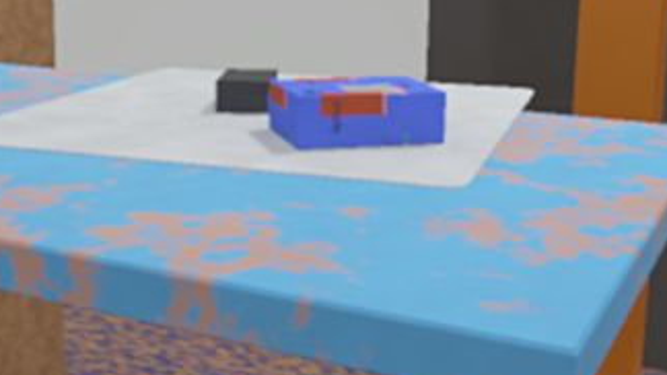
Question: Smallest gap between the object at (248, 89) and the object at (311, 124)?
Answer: 2.3 inches.

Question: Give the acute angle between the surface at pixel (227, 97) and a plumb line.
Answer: 0 deg.

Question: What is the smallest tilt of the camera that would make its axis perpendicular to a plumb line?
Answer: 14 deg.

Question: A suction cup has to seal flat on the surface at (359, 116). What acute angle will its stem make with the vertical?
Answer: 90 deg.

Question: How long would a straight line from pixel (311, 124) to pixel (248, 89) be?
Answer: 5.8 inches.

